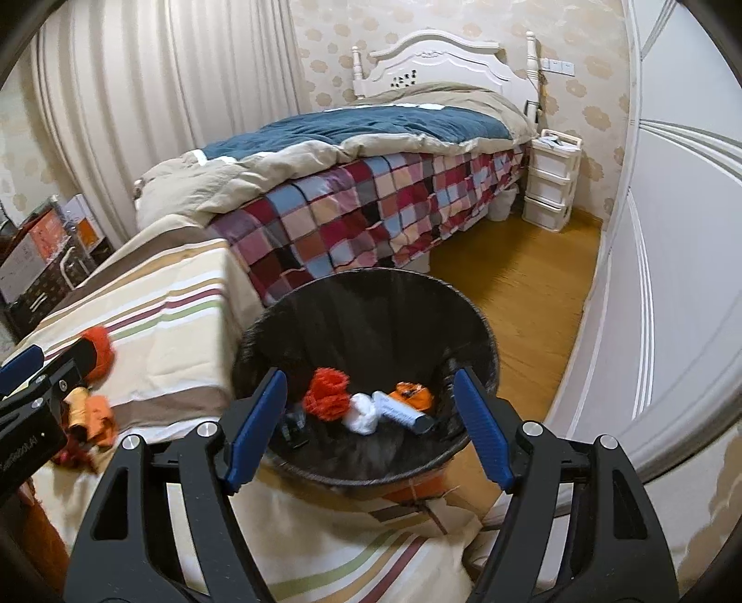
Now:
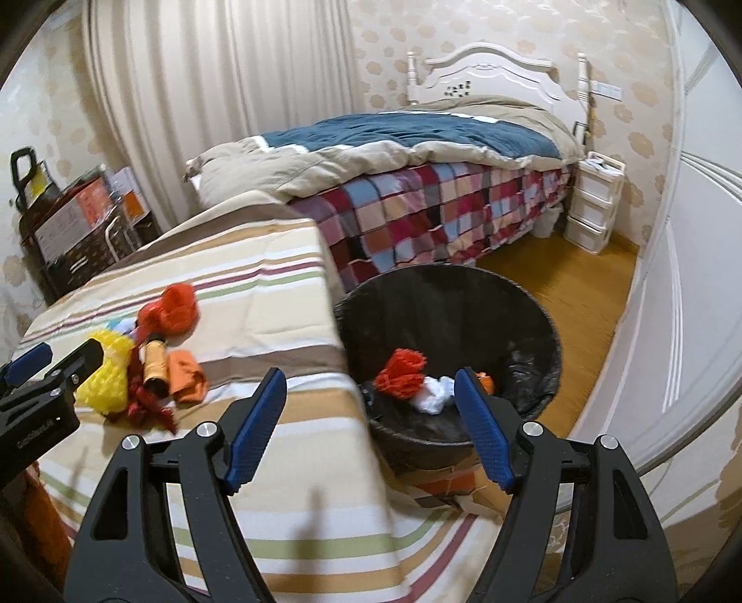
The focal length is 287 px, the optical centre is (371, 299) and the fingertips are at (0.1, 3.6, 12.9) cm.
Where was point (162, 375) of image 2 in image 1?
[82, 421]
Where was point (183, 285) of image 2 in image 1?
[99, 327]
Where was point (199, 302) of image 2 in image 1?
[114, 343]
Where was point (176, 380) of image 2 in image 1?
[92, 426]
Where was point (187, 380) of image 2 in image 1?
[99, 426]
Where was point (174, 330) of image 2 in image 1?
[93, 375]
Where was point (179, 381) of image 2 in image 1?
[94, 427]
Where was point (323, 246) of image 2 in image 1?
[234, 267]
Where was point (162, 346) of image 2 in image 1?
[84, 392]
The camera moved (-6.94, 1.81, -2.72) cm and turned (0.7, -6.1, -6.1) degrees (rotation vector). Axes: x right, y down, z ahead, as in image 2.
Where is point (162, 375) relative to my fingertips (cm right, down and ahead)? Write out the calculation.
Match in image 1: (82, 421)
Lens distortion: too large to triangulate
Depth ≈ 17.7 cm
Right of the camera ≈ -16.6 cm
Down from the camera ≈ 6.0 cm
From the fingertips = (right, down, depth) - fingertips = (-16.6, 6.0, 17.7) - (0.1, 3.6, 12.9) = (-16.7, 2.4, 4.8) cm
Is that point where the fingertips would close? no
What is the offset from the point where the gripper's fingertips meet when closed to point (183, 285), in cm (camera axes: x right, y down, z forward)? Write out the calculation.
Match in image 1: (99, 327)
Lens distortion: too large to triangulate
Depth ≈ 23.6 cm
Right of the camera ≈ -18.3 cm
Down from the camera ≈ -1.4 cm
From the fingertips = (right, down, depth) - fingertips = (-18.3, -1.4, 23.6) - (0.1, 3.6, 12.9) = (-18.4, -5.0, 10.7) cm
Is that point where the fingertips would close? no
